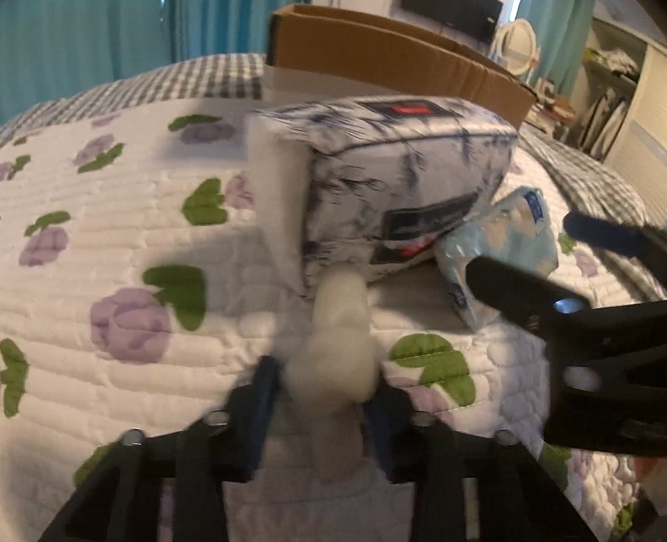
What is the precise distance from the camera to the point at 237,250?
0.148 meters

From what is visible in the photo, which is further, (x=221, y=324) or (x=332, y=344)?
(x=221, y=324)

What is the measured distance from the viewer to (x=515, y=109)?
0.173 m

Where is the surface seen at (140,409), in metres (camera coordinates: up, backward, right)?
(-0.057, -0.091, -0.081)

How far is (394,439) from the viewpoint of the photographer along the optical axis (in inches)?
2.78

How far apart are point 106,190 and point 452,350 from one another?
0.816ft

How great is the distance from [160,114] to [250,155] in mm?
226

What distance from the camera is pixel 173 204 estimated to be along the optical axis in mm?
160

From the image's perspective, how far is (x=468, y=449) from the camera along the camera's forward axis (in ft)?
0.216

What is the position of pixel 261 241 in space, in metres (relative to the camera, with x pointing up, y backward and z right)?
(0.016, -0.153, -0.039)

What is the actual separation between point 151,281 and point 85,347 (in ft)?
0.166

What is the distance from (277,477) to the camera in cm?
8.9

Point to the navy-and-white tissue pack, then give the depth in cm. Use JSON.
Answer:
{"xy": [409, 180], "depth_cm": 9.4}

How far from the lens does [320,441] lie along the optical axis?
0.096 m

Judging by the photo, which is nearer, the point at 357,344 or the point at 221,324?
the point at 357,344

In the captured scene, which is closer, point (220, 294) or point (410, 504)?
point (410, 504)

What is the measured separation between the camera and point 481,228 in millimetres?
122

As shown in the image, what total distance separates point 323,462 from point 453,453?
0.056 meters
